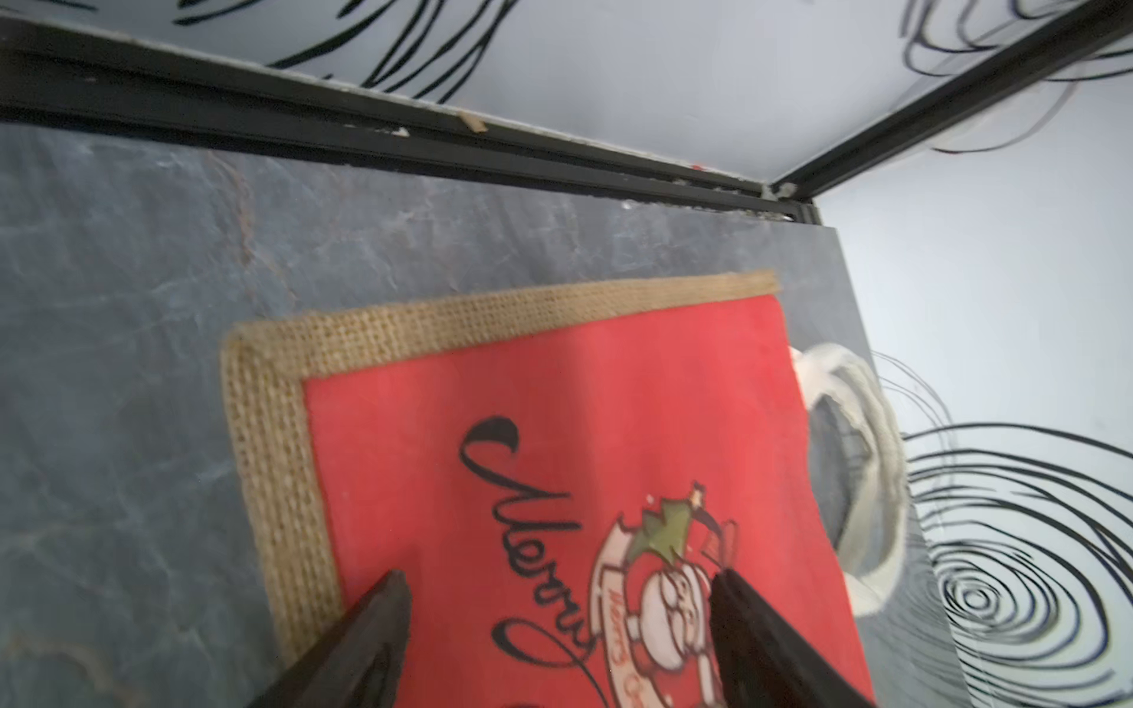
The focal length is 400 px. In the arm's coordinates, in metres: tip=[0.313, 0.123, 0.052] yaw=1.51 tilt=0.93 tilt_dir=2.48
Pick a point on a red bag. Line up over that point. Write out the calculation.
Red bag: pixel (560, 470)
Going straight down, the gripper lands at: (502, 559)
Gap right in the picture: about 0.021 m
Gap up in the picture: about 0.023 m
Picture right, in the arm's axes = (cos(yaw), sin(yaw)) = (cos(1.51), sin(1.51)) = (0.061, 0.998)
Picture up, in the arm's axes = (-sin(yaw), cos(yaw)) = (-0.998, 0.061)
Move = gap right * picture right + gap up * picture up = 0.021 * (0.061, 0.998) + 0.023 * (-0.998, 0.061) = (-0.022, 0.022) m
Goal = tip + move = (0.313, 0.123) + (-0.022, 0.022) = (0.291, 0.145) m
Length of the move = sqrt((-0.022)^2 + 0.022^2) = 0.031 m
Already lined up (within 0.02 m)? 0.031 >= 0.02, so no
